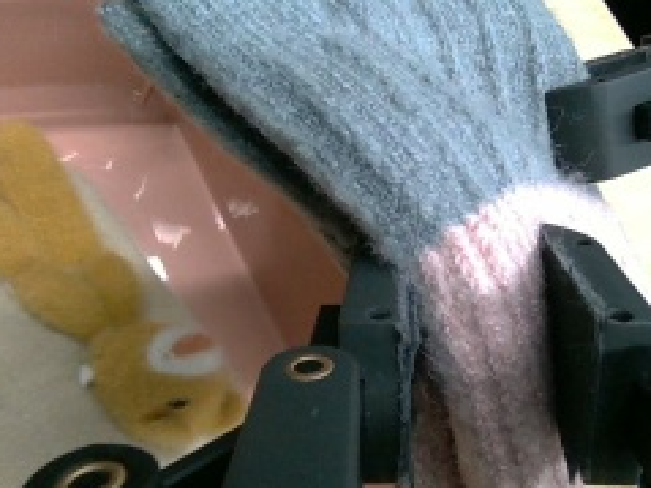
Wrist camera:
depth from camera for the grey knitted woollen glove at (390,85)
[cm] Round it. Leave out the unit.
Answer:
9
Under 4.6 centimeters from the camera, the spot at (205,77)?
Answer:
No
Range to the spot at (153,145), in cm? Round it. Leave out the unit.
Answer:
27
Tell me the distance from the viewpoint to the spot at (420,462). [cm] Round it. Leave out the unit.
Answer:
9
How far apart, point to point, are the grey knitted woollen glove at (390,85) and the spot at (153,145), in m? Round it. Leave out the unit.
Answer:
0.20
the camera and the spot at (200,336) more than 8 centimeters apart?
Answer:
Yes
